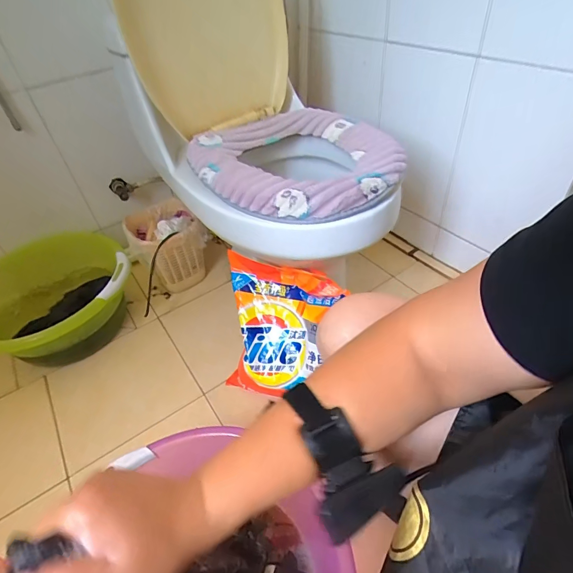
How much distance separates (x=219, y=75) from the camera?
3.455 ft

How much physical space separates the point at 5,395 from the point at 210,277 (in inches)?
22.94

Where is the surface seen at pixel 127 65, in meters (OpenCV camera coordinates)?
(-0.333, -0.463, 0.783)

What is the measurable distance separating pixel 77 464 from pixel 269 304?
51.3 centimetres

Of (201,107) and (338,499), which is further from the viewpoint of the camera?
(201,107)

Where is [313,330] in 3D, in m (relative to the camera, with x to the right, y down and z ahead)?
(0.053, 0.085, 0.723)

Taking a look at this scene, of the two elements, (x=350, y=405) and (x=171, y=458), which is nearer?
(x=350, y=405)

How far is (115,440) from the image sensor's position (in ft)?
2.63

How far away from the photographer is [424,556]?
0.23 metres

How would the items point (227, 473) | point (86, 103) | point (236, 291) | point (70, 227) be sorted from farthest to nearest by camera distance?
point (70, 227), point (86, 103), point (236, 291), point (227, 473)

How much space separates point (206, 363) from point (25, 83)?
2.776 feet

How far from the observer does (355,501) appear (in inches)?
10.52

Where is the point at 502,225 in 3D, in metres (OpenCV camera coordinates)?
(0.685, -0.194, 1.186)

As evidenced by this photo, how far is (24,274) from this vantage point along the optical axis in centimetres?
108.1

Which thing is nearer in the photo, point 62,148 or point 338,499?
point 338,499

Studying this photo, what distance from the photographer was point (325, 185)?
0.61 m

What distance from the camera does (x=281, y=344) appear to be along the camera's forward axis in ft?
2.53

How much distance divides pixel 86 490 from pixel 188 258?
2.882 ft

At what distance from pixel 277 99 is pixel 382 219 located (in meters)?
0.59

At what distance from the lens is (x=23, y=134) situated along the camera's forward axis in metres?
0.97

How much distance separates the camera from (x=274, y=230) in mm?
606

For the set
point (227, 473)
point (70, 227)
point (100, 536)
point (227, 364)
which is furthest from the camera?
point (70, 227)

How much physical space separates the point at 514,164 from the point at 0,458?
1.43m
